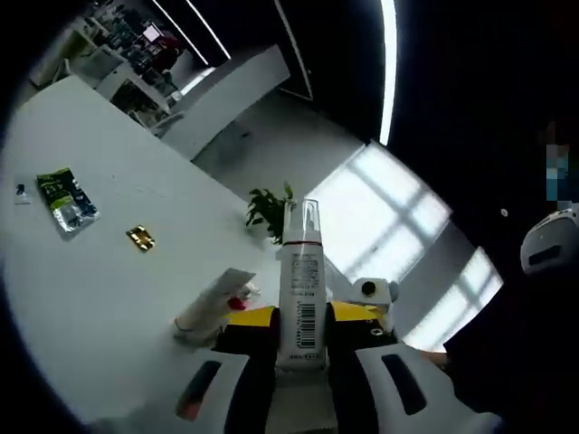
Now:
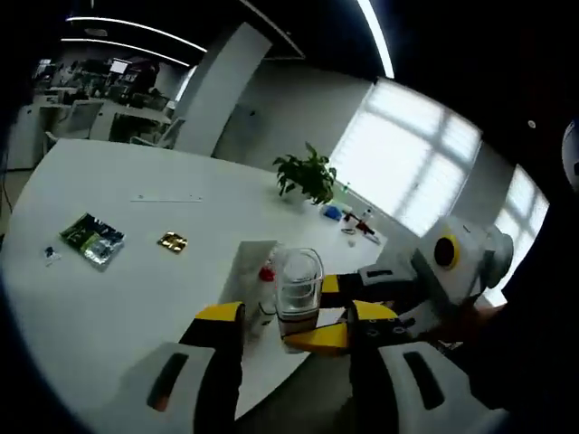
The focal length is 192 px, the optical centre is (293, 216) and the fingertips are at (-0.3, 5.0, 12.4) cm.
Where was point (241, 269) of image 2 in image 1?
[216, 293]
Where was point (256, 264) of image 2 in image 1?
[232, 291]
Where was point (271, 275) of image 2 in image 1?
[241, 303]
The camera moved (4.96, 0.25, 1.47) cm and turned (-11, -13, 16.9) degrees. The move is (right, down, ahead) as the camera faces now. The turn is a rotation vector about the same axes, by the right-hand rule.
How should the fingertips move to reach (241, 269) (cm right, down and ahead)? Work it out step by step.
In image 1: (216, 293)
Lens distortion: large, but it mostly cancels out here
Without the rotation = (216, 293) rotated by (11, 13, -16.9) degrees = (283, 261)
Shift in x = 283 - 241 = 42 px
Pixels from centre = 283 - 293 = -10 px
Depth = (focal length * move right - pixels from centre * move ahead) / shift = (192 * 4.96 - (-10) * 1.47) / 42 = (952.32 - (-14.7)) / 42 = 967.02 / 42 = 23.0 cm
Right of the camera ≈ -6.6 cm
Down from the camera ≈ 6.7 cm
From the fingertips = (right, down, depth) - fingertips = (-6.6, 6.7, 23.0) - (-0.3, 5.0, 12.4) = (-6.3, 1.7, 10.6) cm
Would the fingertips close on that exact spot? no
